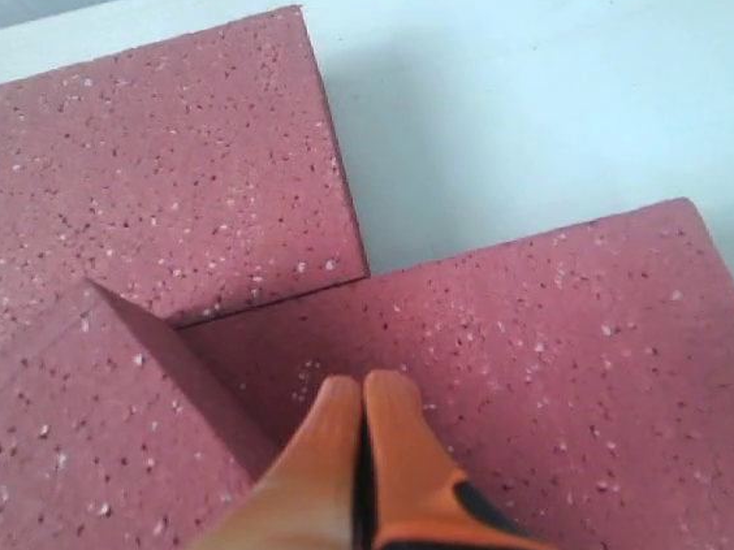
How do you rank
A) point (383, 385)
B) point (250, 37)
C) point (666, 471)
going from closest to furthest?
point (383, 385) < point (666, 471) < point (250, 37)

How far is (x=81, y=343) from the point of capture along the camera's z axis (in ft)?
0.527

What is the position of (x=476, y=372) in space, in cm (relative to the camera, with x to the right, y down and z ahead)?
(3.3, 2.9, 19.5)

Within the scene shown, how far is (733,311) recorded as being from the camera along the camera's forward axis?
191 mm

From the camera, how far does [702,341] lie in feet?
0.622

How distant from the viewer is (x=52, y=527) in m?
0.149

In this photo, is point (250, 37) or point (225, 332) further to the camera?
point (250, 37)

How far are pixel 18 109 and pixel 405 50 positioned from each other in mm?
161

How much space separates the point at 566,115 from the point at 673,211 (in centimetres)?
8.4

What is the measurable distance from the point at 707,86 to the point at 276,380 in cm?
21.3

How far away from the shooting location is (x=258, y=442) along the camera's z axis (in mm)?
176

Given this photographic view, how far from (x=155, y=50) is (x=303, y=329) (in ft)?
0.418

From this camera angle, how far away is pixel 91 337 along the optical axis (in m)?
0.161

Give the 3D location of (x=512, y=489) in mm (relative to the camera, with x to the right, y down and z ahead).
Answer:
(41, 61, 184)

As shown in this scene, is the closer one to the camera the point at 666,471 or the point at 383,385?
the point at 383,385

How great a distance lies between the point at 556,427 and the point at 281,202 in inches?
4.47

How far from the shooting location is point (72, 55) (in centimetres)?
30.7

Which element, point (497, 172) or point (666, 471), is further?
point (497, 172)

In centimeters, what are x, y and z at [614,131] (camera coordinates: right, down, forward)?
(10.3, -5.9, 26.6)

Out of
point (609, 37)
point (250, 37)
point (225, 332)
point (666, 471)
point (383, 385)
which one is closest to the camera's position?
point (383, 385)

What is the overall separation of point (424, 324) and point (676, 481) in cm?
8.1

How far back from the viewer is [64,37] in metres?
0.311

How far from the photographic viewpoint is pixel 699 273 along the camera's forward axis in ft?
0.641
